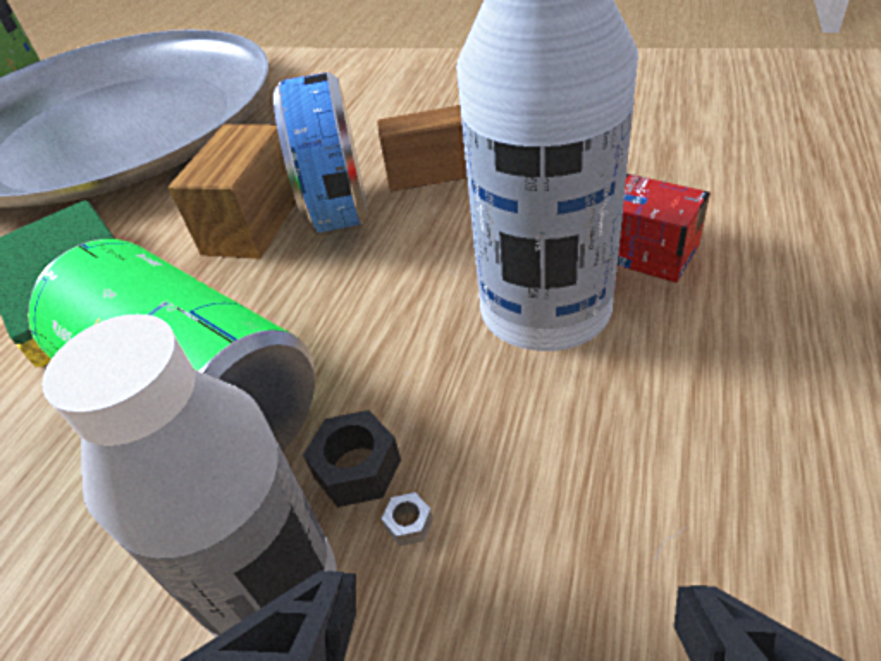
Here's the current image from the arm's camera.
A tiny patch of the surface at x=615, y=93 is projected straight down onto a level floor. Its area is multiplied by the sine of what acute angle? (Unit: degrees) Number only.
0
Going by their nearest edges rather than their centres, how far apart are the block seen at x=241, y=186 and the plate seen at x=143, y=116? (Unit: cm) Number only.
4
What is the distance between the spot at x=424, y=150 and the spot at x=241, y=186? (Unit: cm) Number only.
11
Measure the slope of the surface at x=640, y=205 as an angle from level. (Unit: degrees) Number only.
1
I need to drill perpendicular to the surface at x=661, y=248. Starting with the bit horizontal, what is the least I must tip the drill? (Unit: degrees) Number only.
0
